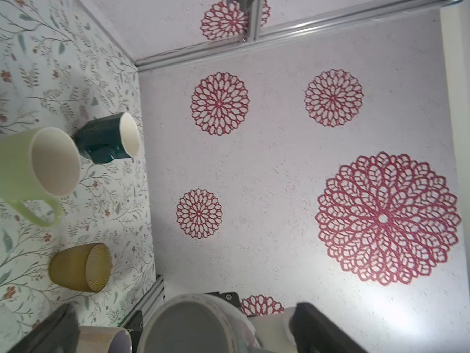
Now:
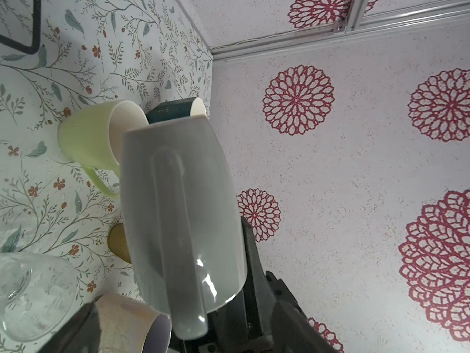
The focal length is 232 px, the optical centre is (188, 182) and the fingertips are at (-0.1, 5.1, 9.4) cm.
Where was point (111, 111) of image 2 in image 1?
[31, 140]
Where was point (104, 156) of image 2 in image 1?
[31, 186]
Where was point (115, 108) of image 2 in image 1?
[36, 136]
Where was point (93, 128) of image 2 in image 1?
[13, 160]
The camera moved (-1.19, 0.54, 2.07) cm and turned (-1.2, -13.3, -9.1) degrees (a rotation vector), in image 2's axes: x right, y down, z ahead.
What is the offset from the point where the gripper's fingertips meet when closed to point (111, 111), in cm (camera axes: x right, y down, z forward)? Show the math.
Match in image 1: (31, 140)
Lens distortion: small, but non-square pixels can throw off triangulation
Estimated depth ≈ 26.3 cm
Right of the camera ≈ -8.8 cm
Down from the camera ≈ -7.5 cm
Offset = (right, down, depth) − fingertips = (-8.8, -7.5, 26.3) − (-0.1, 5.1, 9.4) = (-8.7, -12.6, 16.9) cm
Would closing now pinch that exact spot? no
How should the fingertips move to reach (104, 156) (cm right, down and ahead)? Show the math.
Match in image 1: (31, 186)
Lens distortion: small
Corrected for the turn = (31, 186) rotated by (1.2, 13.3, 9.1) degrees = (101, 163)
Shift in y = 163 − 156 = 7 px, too small to triangulate
Estimated depth ≈ 27.4 cm
Right of the camera ≈ -9.9 cm
Down from the camera ≈ -2.9 cm
Offset = (right, down, depth) − fingertips = (-9.9, -2.9, 27.4) − (-0.1, 5.1, 9.4) = (-9.8, -8.0, 18.0) cm
Would closing now pinch that exact spot? no
